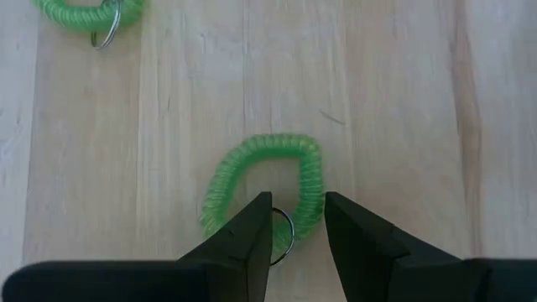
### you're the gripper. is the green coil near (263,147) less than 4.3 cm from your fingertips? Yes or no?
yes

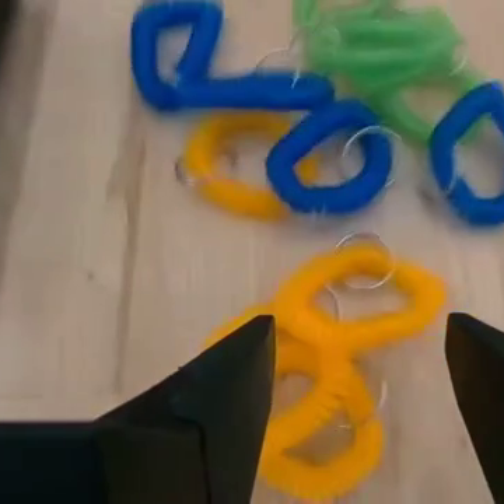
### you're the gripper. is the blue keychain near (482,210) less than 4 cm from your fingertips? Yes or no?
no

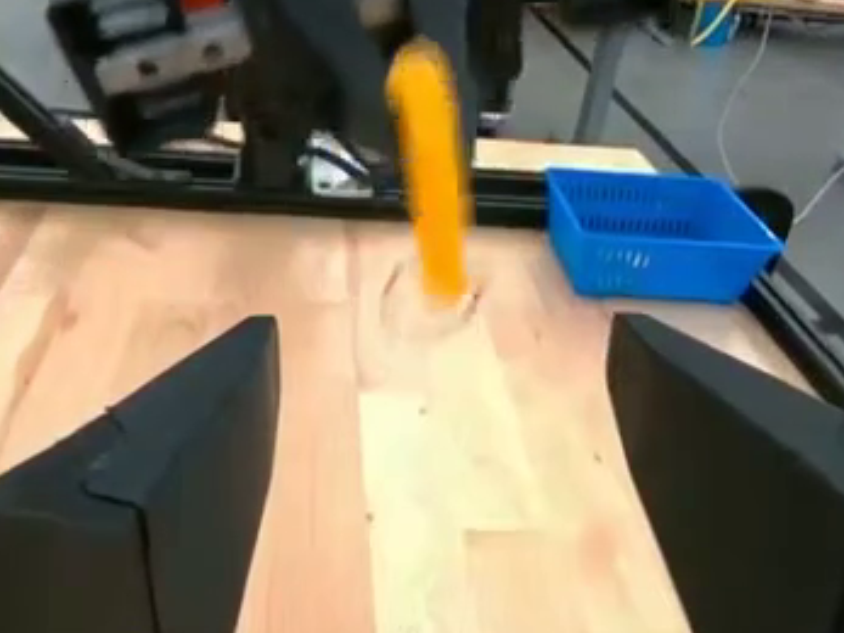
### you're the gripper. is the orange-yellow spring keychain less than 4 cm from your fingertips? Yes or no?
no

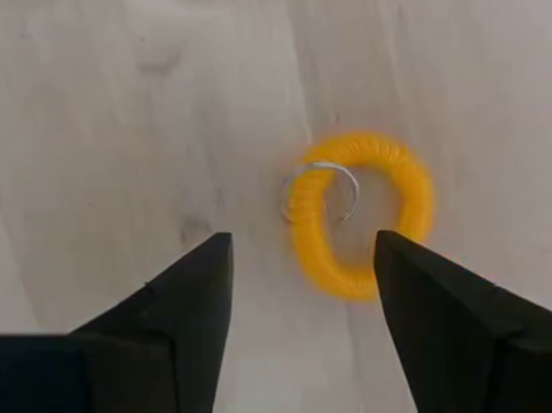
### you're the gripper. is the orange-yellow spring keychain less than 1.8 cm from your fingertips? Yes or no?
no

